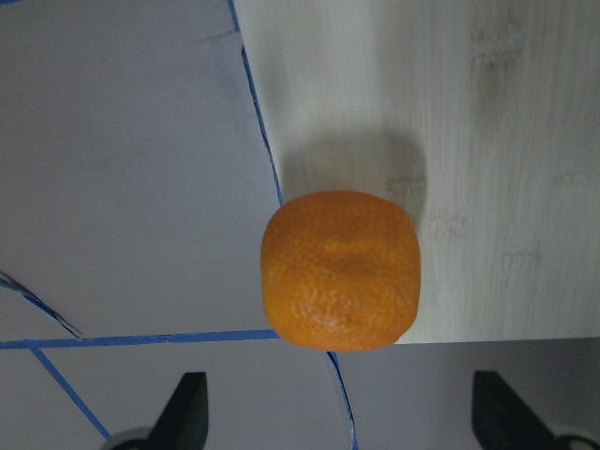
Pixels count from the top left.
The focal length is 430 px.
In the gripper's frame, what is the left/right and up/down move toward the orange (centimeters)? 0.2 cm to the right and 4.3 cm up, roughly.
Project the fingertip-to-orange vector onto the approach axis: how long is it (centimeters)? About 1.3 cm.
